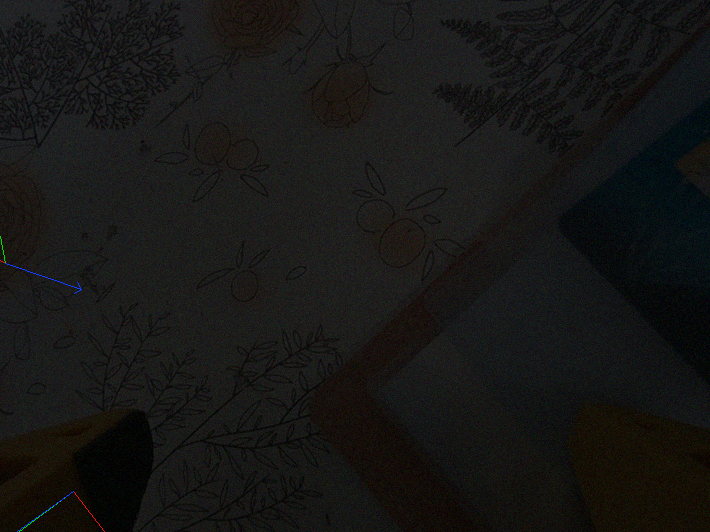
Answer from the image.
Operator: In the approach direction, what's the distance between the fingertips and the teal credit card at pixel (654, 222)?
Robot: about 0.022 m
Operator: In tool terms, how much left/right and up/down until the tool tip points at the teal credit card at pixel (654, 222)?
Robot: right 0.065 m; up 0.039 m
